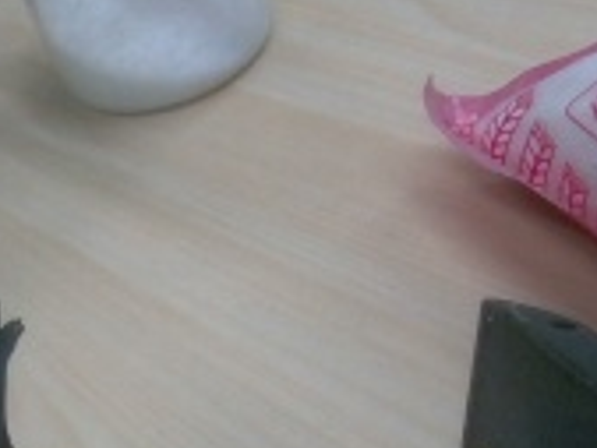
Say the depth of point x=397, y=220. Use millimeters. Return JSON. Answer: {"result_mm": 206}
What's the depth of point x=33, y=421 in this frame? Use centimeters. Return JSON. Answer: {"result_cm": 17.6}
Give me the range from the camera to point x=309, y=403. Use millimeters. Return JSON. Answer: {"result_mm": 170}
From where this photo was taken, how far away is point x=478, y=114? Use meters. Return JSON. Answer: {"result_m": 0.199}
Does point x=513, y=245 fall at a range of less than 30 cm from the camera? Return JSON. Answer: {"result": true}
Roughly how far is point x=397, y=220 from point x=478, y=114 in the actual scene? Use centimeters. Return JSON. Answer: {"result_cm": 3.2}
